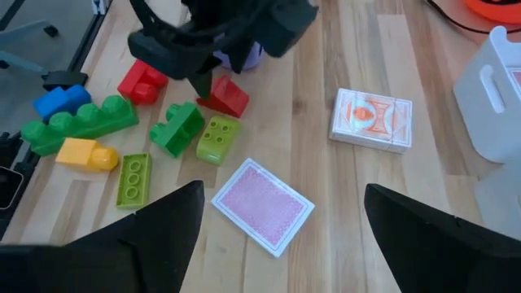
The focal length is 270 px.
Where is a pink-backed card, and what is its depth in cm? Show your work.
Pixel: (262, 206)
Endpoints: (227, 180), (296, 232)
Apparent size = √((296 − 227)² + (232 − 180)²) = 86 px
Real size ≈ 9.1 cm
Depth = focal length × real size ÷ apparent size = 270 × 9.1 ÷ 86 = 28.6 cm
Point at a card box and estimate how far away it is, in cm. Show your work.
Pixel: (372, 121)
Endpoints: (333, 113), (411, 127)
Apparent size = √((411 − 333)² + (127 − 113)²) = 79 px
Real size ≈ 9.2 cm
Depth = focal length × real size ÷ apparent size = 270 × 9.2 ÷ 79 = 31.4 cm
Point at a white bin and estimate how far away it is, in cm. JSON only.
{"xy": [496, 90], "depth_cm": 27.9}
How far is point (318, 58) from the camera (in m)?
0.388
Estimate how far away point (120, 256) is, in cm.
5.4
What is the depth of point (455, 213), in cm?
28.5
